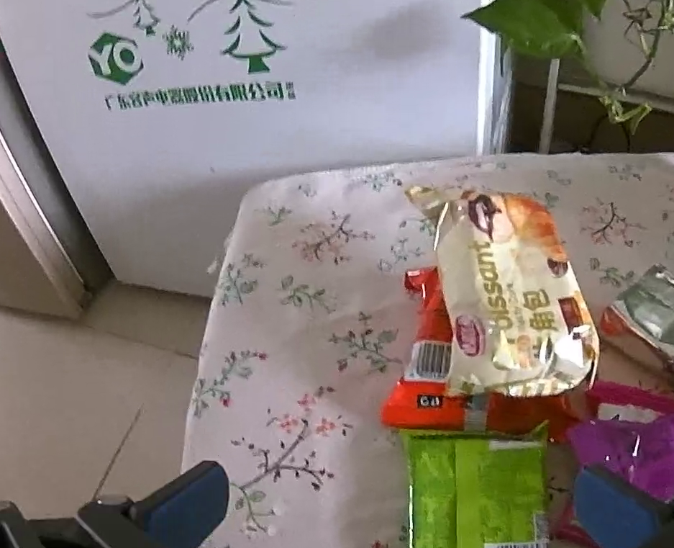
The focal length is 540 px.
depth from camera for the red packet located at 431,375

The red packet located at 431,375 sits about 24.1 cm away.

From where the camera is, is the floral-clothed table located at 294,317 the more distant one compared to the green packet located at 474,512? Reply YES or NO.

YES

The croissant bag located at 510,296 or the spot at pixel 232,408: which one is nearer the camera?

The closer one is the croissant bag located at 510,296.

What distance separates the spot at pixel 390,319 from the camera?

About 30.3 cm from the camera.

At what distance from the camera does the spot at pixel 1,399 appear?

Around 67.7 cm.

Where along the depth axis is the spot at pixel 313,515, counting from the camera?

It's 22.5 cm away.

